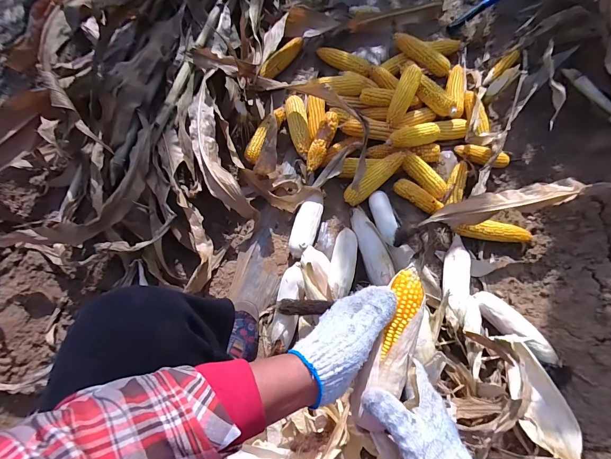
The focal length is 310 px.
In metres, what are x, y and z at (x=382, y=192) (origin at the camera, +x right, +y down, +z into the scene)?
(0.199, -0.095, 0.804)

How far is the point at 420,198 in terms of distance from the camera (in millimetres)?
791

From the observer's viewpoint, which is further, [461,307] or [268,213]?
[268,213]

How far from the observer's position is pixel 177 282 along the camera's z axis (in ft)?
2.494

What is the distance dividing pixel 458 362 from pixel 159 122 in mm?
897

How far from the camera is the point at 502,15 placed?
1.106 metres

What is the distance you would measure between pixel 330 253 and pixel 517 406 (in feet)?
1.486

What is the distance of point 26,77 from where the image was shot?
3.304 feet

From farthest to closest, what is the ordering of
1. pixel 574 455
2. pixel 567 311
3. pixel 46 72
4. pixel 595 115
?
pixel 595 115, pixel 567 311, pixel 46 72, pixel 574 455

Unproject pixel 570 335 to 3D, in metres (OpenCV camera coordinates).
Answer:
(0.585, 0.233, 0.688)

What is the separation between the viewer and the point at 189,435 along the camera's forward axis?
241mm

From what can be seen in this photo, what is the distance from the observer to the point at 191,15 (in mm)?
889

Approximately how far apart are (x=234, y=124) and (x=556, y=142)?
0.946m

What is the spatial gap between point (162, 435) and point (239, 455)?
45.6 centimetres

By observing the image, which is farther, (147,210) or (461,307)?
(147,210)

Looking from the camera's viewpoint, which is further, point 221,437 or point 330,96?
point 330,96

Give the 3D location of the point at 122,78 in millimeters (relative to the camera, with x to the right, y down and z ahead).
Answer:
(-458, -377, 781)

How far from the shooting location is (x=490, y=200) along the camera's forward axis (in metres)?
0.705

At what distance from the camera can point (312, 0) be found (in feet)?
3.440

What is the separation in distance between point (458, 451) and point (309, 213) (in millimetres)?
570

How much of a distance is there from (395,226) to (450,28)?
77.1 cm

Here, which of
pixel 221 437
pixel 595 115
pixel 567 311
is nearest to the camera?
pixel 221 437

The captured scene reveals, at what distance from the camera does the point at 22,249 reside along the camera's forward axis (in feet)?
2.487
